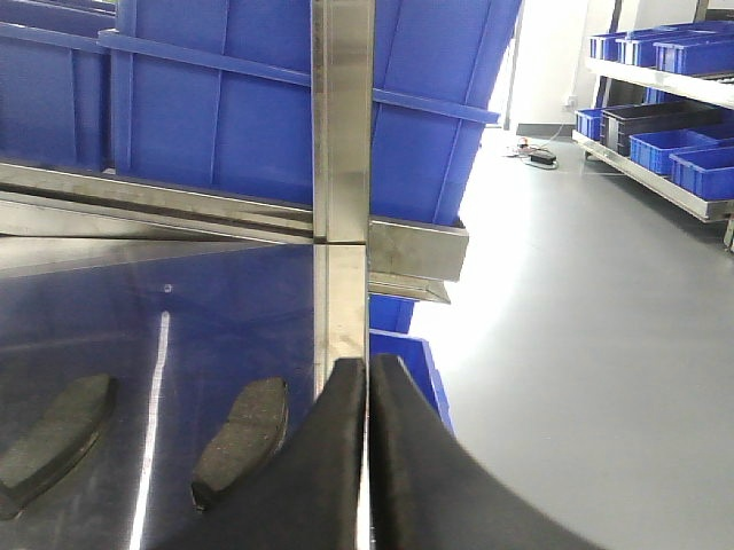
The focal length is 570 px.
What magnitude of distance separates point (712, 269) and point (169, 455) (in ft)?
9.708

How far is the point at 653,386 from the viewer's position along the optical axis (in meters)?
1.890

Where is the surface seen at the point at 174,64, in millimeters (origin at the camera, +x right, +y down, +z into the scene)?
(-219, -221, 654)

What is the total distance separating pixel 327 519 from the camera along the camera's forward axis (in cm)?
6.5

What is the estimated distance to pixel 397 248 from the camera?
2.338ft

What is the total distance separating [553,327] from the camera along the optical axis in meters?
2.223

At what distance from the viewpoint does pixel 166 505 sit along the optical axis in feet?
0.980

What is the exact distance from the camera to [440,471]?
75 mm

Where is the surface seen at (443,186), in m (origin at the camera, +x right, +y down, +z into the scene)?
(0.100, -0.092, 0.729)

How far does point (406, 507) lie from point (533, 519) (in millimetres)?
14

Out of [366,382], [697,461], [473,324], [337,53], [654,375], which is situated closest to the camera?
[366,382]

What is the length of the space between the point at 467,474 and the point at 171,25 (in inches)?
26.65

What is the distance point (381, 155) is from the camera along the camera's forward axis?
2.337ft

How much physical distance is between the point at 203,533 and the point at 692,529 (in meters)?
1.663

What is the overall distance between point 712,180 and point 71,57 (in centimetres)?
314.9

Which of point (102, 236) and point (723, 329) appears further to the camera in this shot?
point (723, 329)

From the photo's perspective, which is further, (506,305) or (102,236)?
(506,305)

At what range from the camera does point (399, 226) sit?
0.702 meters

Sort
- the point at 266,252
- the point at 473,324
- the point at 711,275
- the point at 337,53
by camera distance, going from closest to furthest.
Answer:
the point at 337,53
the point at 266,252
the point at 473,324
the point at 711,275

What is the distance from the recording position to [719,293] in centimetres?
248.9

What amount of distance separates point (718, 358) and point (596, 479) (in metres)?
0.875

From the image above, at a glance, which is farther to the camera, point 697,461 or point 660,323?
point 660,323

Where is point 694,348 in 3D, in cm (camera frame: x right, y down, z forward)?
(121.0, 33.9, 210.2)
